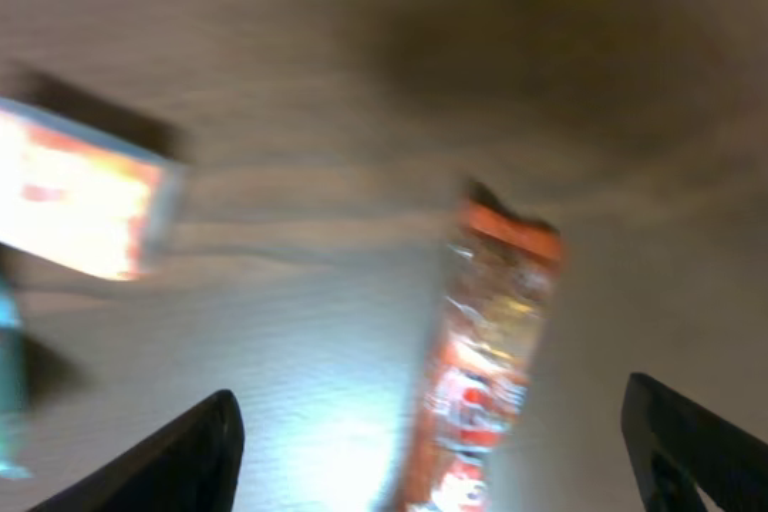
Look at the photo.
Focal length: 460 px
On which side should I place a label so it stays clear of the orange foil-wrapped snack bar @ <507, 246>, left or right? Answer: left
Measuring the orange foil-wrapped snack bar @ <507, 246>'s sideways offset from the gripper along the camera's left-to-right axis, is it negative or positive? Answer: positive
